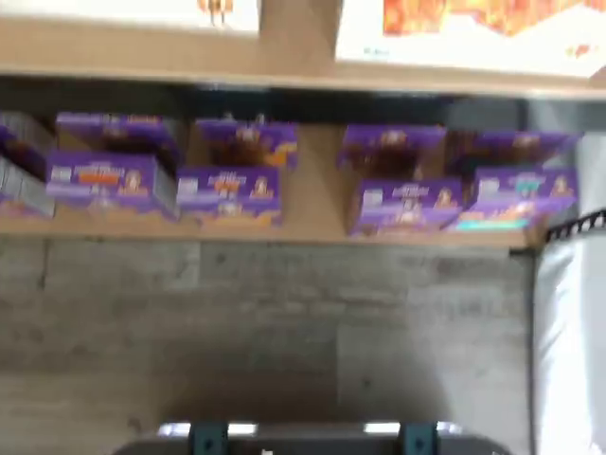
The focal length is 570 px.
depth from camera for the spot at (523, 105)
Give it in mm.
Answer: 333 mm
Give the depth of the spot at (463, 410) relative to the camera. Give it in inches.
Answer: 39.0 in
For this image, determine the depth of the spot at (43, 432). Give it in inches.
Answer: 38.1 in
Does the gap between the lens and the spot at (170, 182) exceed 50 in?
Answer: No
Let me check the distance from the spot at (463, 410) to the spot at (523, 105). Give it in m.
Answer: 0.769 m
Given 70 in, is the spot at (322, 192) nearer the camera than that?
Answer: Yes
